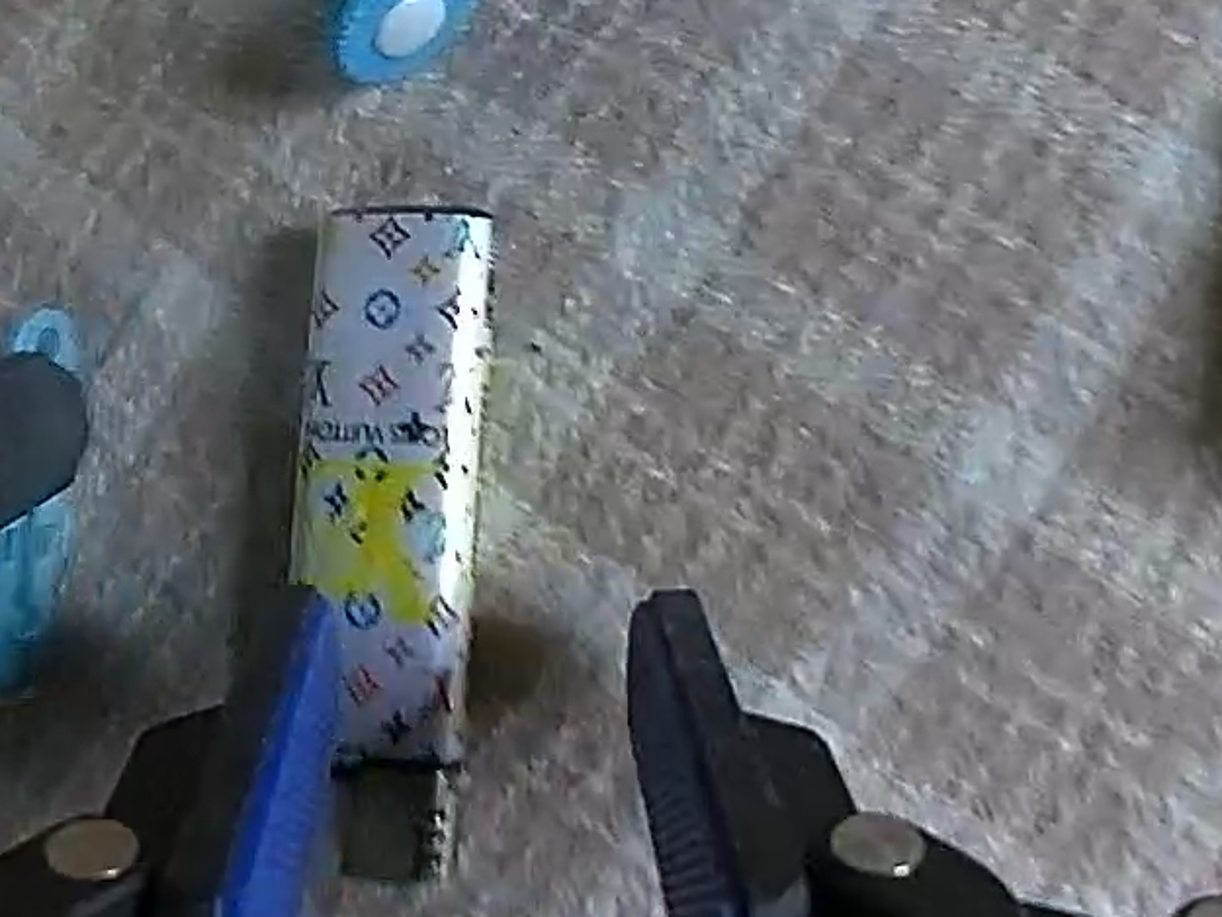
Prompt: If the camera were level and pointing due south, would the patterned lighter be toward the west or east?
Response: east

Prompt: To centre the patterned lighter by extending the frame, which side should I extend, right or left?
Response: left

